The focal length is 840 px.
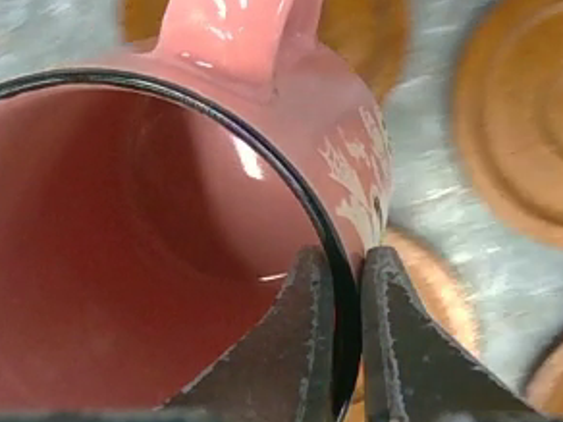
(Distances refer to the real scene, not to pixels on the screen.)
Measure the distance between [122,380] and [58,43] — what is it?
18.6 cm

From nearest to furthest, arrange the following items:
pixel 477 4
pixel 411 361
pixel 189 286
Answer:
pixel 411 361, pixel 189 286, pixel 477 4

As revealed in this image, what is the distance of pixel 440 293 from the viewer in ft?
1.063

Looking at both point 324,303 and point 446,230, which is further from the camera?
point 446,230

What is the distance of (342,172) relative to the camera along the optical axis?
141mm

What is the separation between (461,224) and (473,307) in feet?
0.111

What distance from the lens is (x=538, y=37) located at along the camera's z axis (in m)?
0.306

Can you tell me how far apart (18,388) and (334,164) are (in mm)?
77

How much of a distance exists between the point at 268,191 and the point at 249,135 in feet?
0.205

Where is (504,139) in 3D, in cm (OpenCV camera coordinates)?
(8.6, -2.7, 31.2)

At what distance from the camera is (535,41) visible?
1.006 ft

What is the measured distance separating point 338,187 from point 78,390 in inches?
2.93

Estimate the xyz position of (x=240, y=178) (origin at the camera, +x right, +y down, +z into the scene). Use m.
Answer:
(-0.009, -0.007, 0.188)

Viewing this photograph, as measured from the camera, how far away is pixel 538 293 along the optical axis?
1.078ft

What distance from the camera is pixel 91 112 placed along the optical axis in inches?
6.85

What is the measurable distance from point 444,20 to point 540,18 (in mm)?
37

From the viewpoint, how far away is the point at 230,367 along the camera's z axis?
0.092m

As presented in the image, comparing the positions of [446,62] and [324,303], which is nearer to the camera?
[324,303]

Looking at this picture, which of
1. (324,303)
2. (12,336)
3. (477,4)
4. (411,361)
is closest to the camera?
(411,361)

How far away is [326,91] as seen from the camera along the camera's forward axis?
0.154m

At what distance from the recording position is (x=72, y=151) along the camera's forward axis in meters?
0.176

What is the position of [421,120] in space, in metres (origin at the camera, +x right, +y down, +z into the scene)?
(0.055, -0.036, 0.322)

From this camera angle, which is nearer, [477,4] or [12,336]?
[12,336]
